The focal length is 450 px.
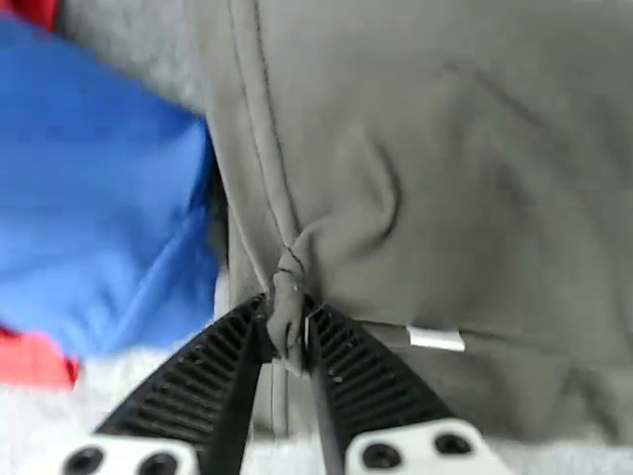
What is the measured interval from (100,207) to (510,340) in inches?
5.63

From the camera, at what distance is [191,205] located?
0.461ft

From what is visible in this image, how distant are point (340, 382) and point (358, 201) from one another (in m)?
0.067

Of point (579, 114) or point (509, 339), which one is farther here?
point (509, 339)

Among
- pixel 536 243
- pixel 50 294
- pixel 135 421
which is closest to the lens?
pixel 135 421

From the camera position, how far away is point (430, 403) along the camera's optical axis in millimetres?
85

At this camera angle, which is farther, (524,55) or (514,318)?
(514,318)

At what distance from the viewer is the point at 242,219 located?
148mm

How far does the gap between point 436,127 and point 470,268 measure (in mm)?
50

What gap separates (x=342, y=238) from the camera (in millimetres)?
146

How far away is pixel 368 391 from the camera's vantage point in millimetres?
89

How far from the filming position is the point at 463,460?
72mm

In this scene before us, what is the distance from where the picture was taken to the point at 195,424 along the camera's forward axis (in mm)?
81

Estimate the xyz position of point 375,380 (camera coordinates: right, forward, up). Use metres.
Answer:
(0.014, 0.091, -0.030)

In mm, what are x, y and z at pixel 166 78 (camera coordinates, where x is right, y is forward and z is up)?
(-45, 147, 50)

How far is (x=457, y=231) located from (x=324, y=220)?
0.044 meters

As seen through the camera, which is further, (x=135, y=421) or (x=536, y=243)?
(x=536, y=243)

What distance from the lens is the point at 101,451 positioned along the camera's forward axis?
2.88 inches

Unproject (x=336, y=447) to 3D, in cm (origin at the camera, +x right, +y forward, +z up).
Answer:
(0.5, 7.8, -3.7)

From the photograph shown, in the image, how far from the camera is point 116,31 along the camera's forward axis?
0.141 meters

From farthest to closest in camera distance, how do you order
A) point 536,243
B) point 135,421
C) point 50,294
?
1. point 536,243
2. point 50,294
3. point 135,421

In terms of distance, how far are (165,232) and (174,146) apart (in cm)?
2.7

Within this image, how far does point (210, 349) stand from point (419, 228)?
0.263ft
